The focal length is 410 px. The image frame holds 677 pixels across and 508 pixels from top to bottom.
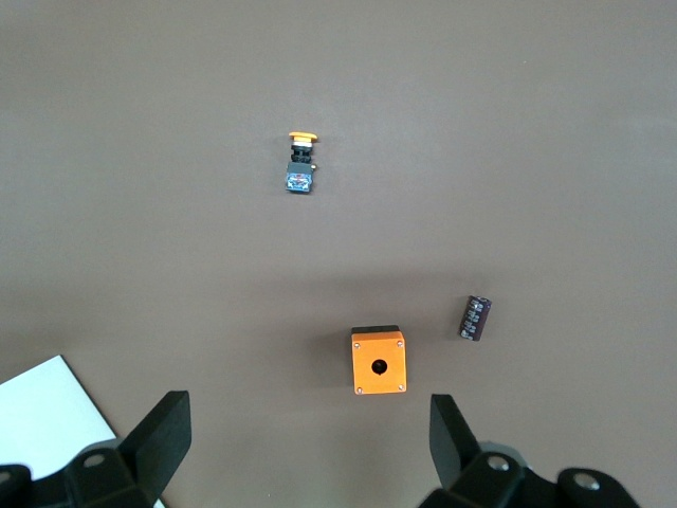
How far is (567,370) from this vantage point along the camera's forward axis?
0.63 m

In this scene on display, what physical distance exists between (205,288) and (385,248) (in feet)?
0.91

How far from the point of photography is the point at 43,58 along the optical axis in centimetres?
57.3

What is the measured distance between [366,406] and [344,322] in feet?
0.47

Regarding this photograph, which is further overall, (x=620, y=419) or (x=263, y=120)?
(x=620, y=419)

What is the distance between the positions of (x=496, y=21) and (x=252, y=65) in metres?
0.34

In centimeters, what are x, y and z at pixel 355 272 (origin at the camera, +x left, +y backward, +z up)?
(-2.2, -61.3, -2.5)

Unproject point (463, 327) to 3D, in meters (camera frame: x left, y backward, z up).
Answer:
(-0.182, -0.609, -0.107)

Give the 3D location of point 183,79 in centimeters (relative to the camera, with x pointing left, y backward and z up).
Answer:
(22.3, -57.5, 24.9)

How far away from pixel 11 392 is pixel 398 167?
61.6 cm

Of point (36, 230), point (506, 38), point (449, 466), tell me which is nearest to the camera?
point (449, 466)

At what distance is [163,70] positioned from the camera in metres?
0.57

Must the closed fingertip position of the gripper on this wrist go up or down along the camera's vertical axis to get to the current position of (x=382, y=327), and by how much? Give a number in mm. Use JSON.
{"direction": "down", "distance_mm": 49}

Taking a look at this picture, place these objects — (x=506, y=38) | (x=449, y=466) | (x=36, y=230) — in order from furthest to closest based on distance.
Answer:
(x=36, y=230) → (x=506, y=38) → (x=449, y=466)

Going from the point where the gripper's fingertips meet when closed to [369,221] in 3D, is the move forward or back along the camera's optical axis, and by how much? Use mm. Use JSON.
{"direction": "forward", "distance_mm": 438}

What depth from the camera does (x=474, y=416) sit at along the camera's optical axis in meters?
0.64

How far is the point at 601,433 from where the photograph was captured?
0.65 meters

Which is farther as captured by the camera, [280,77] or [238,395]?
[238,395]

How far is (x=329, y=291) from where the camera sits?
617 mm

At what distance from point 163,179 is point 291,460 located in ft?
1.58

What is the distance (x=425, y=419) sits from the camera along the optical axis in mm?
646

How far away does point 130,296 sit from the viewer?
62.2 cm

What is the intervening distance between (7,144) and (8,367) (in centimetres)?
34.4

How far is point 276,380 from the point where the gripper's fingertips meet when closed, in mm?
502

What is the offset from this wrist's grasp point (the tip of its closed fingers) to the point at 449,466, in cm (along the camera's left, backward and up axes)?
(-4.4, 3.9, -0.5)

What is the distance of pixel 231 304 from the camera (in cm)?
62.2
